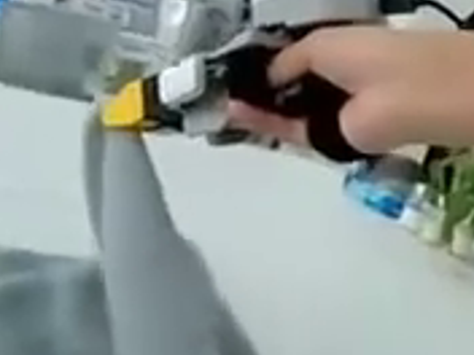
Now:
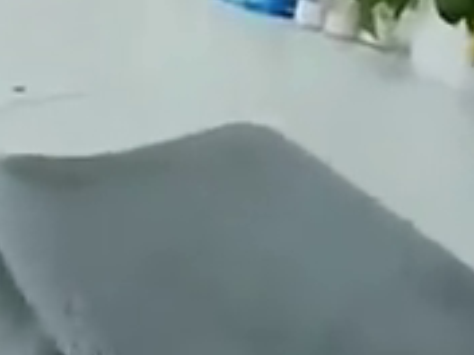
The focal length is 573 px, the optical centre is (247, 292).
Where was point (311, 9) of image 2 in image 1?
[413, 216]
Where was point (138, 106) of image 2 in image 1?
[273, 256]
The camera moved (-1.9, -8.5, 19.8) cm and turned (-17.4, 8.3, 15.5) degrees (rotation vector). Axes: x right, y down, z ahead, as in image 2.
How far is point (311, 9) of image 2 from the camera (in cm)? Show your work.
Same point in image 1: (413, 216)
Lens distortion: too large to triangulate
Estimated depth ≈ 74.2 cm
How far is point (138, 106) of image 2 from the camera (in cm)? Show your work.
Same point in image 1: (273, 256)
Lens distortion: too large to triangulate
Estimated depth ≈ 38.2 cm
